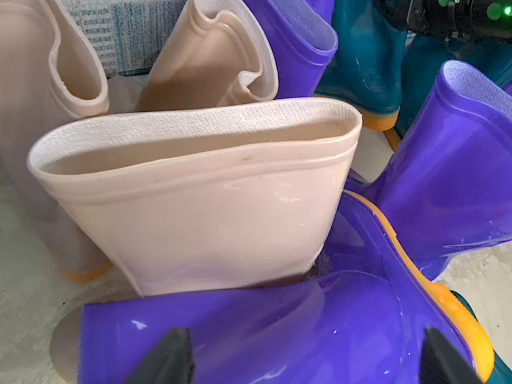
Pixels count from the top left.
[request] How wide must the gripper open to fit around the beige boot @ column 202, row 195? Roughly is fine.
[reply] 0.15m
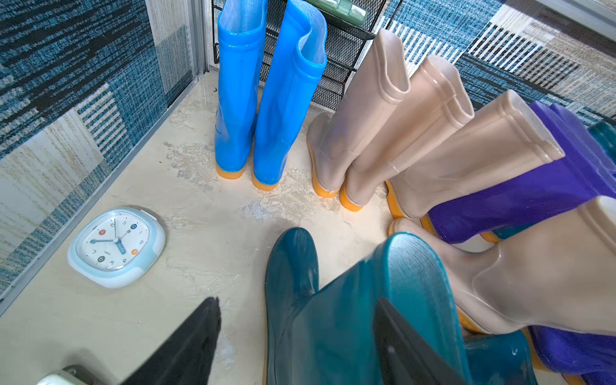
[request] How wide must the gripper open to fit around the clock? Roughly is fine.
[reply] 0.10m
